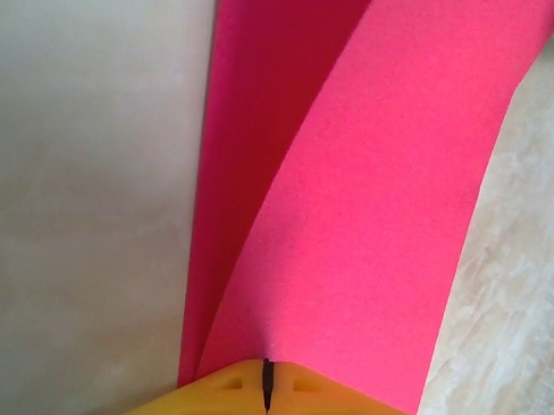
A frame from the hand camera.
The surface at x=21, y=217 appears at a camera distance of 2 inches.
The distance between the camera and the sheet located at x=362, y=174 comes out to 4 inches.
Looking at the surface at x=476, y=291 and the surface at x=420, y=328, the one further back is the surface at x=476, y=291.
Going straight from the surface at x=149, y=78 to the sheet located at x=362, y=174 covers 2 inches.
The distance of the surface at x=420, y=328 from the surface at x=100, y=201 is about 4 inches.
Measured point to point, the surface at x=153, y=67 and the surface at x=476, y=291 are 6 inches apart.
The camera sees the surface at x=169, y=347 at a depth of 3 inches.
